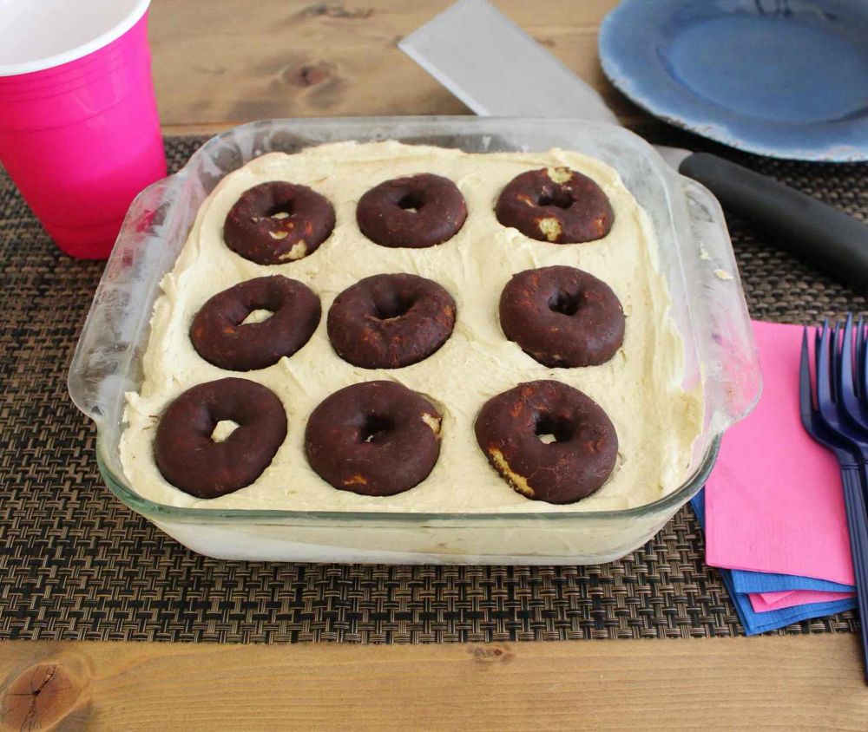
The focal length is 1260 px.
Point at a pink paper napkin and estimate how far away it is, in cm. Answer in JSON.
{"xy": [778, 482], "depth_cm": 49.5}
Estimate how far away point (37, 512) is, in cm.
49.7
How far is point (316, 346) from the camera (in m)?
0.501
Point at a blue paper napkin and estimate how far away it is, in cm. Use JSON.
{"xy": [770, 616], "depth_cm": 46.2}
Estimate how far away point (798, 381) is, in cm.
52.9
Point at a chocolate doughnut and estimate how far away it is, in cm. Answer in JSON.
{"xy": [548, 441], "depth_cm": 47.5}
